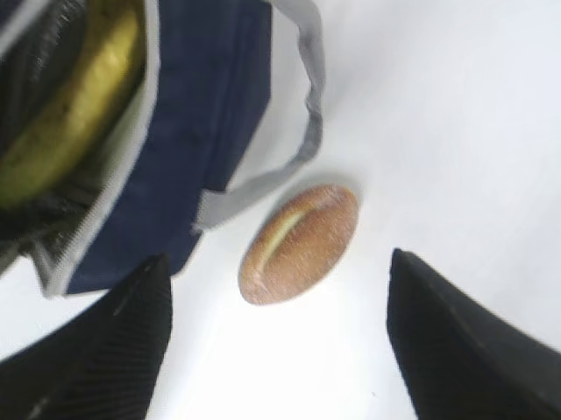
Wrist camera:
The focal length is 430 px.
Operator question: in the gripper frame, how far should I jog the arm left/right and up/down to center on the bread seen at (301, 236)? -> right: 0.8 inches, down: 3.2 inches
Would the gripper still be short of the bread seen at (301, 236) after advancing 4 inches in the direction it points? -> yes
